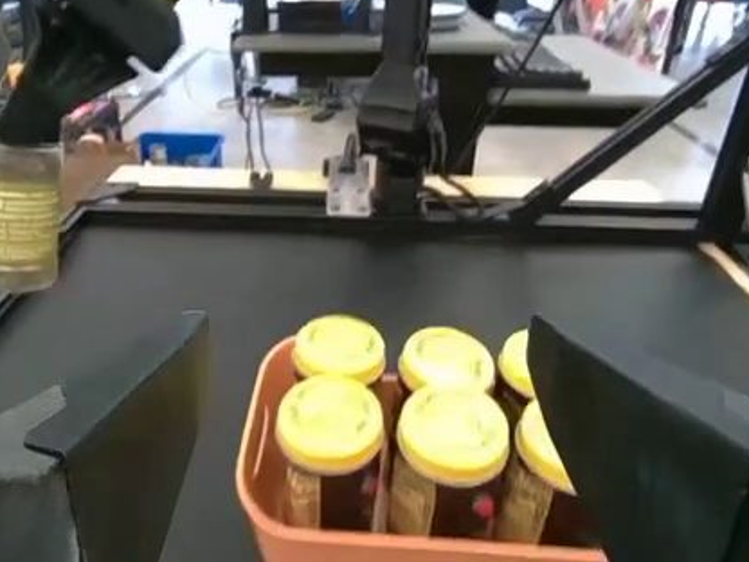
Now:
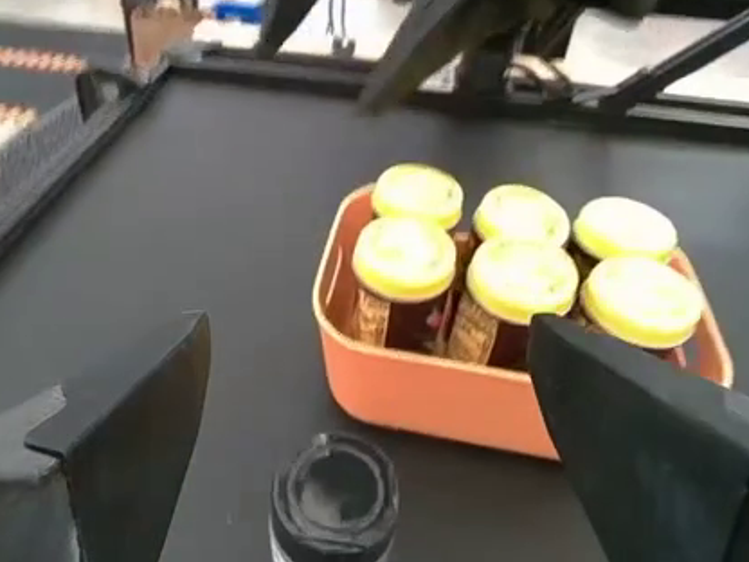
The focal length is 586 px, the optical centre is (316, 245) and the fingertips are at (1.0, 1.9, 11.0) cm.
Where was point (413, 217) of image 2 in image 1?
[335, 376]
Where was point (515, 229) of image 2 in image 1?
[440, 378]
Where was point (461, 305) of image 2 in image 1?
[396, 464]
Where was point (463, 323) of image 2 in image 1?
[401, 484]
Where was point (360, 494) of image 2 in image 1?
out of view
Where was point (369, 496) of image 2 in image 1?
out of view
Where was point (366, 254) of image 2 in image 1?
[289, 427]
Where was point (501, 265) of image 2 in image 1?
[430, 422]
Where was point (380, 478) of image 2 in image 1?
out of view
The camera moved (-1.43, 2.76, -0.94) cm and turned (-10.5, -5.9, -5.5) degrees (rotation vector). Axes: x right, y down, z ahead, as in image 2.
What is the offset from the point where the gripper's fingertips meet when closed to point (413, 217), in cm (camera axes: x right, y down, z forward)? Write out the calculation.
Same point in image 1: (335, 376)
Lens distortion: small
Without the rotation = (335, 376) rotated by (10.5, 5.9, 5.5) degrees = (387, 271)
Parallax in y = 271 − 217 = 54 px
Pixels from centre = 271 − 245 = 26 px
Depth = (focal length × move down − pixels from centre × move ahead) / parallax = (586 × 2.76 − 26 × (-0.94)) / 54 = (1617.36 − (-24.44)) / 54 = 1641.8 / 54 = 30.4 cm
Right of the camera = (x − centre x) × depth / focal length = (413 − 316) × 30.4 / 586 = 5.0 cm
Down from the camera = (y − centre y) × depth / focal length = (217 − 245) × 30.4 / 586 = -1.5 cm
Offset = (right, down, depth) − fingertips = (5.0, -1.5, 30.4) − (1.0, 1.9, 11.0) = (4.0, -3.4, 19.4) cm
Between the fingers? no
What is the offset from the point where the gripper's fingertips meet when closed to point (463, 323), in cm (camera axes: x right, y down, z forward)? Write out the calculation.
Same point in image 1: (401, 484)
Lens distortion: small
Without the rotation = (401, 484) rotated by (10.5, 5.9, 5.5) degrees = (440, 379)
Parallax in y = 379 − 323 = 56 px
Pixels from centre = 379 − 245 = 134 px
Depth = (focal length × move down − pixels from centre × move ahead) / parallax = (586 × 2.76 − 134 × (-0.94)) / 56 = (1617.36 − (-125.96)) / 56 = 1743.32 / 56 = 31.1 cm
Right of the camera = (x − centre x) × depth / focal length = (463 − 316) × 31.1 / 586 = 7.8 cm
Down from the camera = (y − centre y) × depth / focal length = (323 − 245) × 31.1 / 586 = 4.1 cm
Offset = (right, down, depth) − fingertips = (7.8, 4.1, 31.1) − (1.0, 1.9, 11.0) = (6.8, 2.2, 20.1) cm
Between the fingers? no
